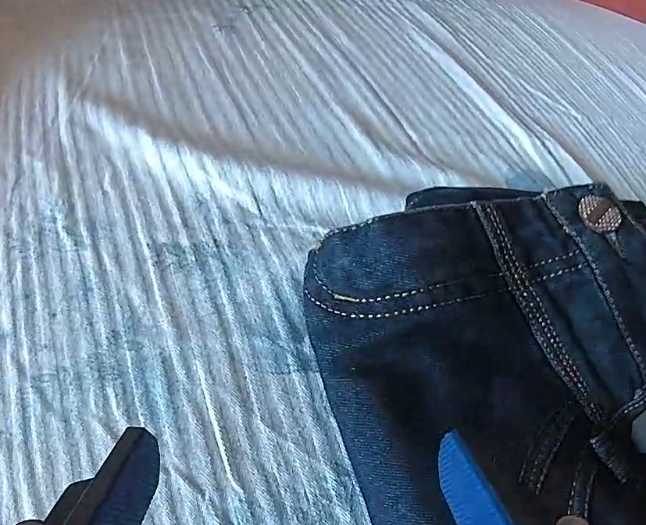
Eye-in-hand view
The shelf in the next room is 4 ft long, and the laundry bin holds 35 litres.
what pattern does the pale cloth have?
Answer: Thin raised lines
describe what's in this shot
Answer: A dark blue denim garment lies on a pale ribbed cloth, with the gripper's two tips showing at the bottom.
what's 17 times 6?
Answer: 17 times 6 is 102.
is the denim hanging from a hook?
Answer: No, it's lying on the fabric surface.
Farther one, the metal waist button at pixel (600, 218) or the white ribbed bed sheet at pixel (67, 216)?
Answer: white ribbed bed sheet
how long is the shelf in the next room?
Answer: 4 ft
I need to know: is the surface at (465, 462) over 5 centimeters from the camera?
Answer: Yes
